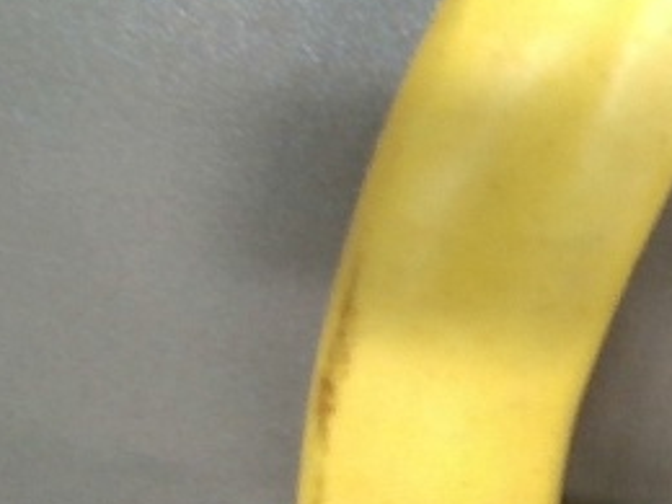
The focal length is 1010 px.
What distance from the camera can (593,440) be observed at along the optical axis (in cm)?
15.5

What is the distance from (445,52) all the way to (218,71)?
51 mm

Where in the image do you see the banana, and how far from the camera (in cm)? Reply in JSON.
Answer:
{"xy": [507, 329], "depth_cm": 11.7}

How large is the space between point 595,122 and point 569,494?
2.80 inches

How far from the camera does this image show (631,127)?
11.2cm

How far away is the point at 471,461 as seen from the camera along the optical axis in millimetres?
121

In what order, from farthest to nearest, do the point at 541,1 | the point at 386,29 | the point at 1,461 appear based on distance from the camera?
the point at 1,461
the point at 386,29
the point at 541,1

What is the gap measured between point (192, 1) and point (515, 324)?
75 mm

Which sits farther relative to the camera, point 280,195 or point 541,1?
point 280,195

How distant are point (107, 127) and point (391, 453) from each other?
0.244 ft

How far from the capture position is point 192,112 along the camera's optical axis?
0.530ft

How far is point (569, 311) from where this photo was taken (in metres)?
0.117

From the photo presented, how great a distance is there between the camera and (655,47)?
110 mm

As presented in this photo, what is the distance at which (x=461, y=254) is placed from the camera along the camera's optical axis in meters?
0.117

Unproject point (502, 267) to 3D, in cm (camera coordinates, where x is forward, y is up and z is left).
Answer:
(11.6, -0.2, -2.0)

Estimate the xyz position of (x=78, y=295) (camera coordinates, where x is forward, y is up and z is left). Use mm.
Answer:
(171, -7, 41)

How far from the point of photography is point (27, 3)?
0.165 m

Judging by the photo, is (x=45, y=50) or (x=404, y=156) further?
(x=45, y=50)
